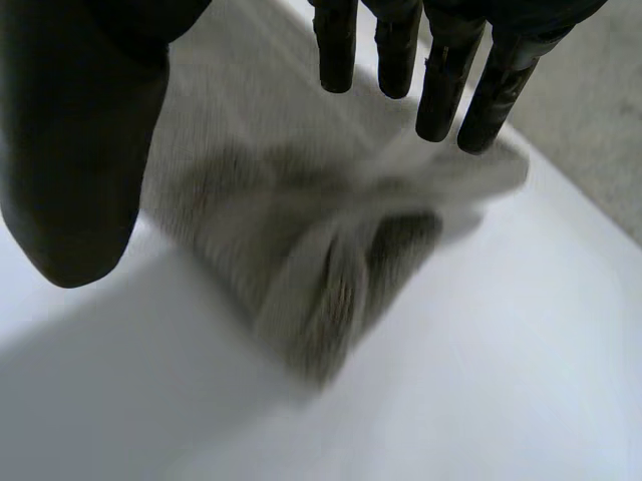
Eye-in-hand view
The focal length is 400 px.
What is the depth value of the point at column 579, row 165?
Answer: 552 millimeters.
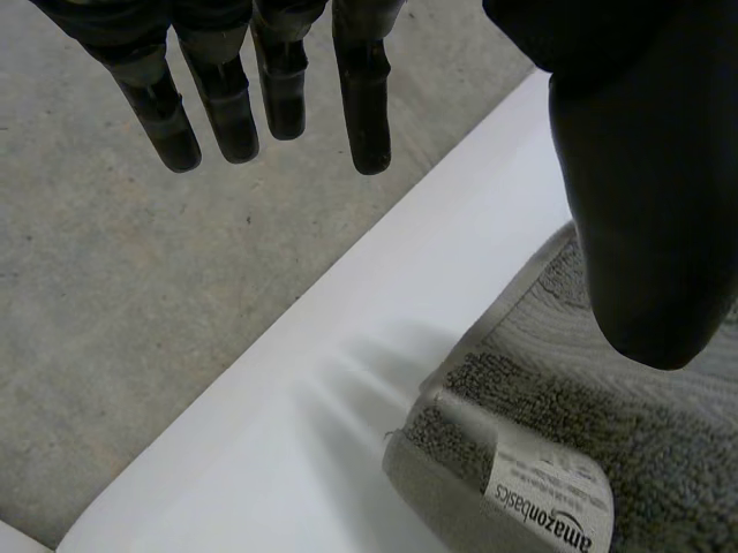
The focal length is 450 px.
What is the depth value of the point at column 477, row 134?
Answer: 554 millimeters.
